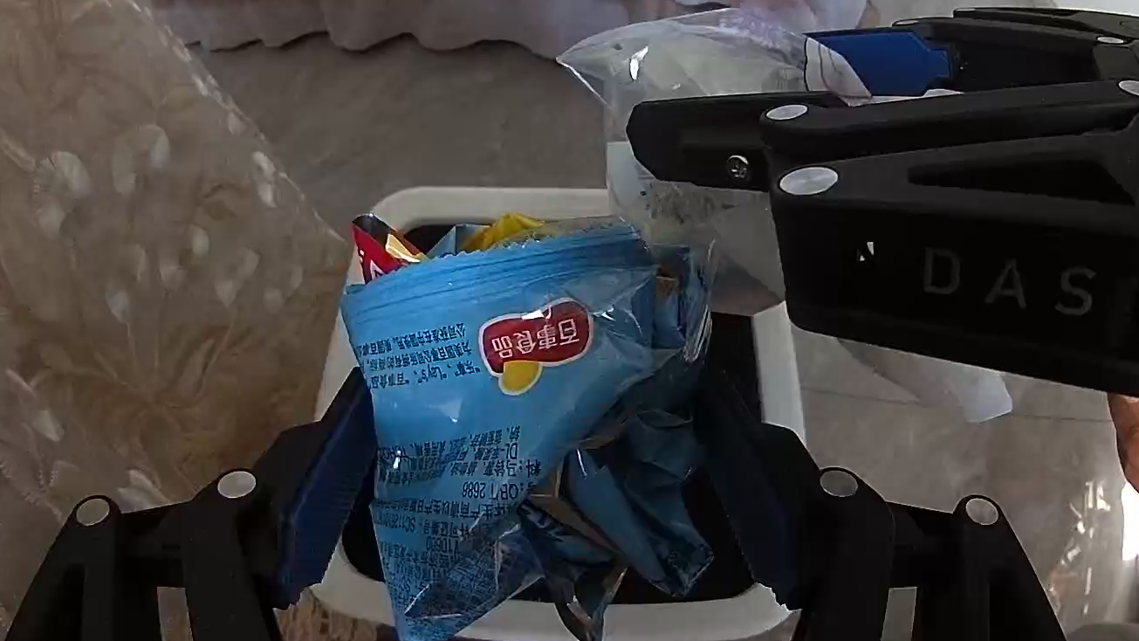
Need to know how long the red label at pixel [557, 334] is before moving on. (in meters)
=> Approximately 0.020 meters.
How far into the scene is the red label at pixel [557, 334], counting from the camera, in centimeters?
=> Roughly 9.2 centimeters from the viewpoint.
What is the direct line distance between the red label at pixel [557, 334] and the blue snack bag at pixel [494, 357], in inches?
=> Just about 0.5 inches.
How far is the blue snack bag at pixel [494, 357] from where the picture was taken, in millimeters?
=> Estimated at 92 millimeters.
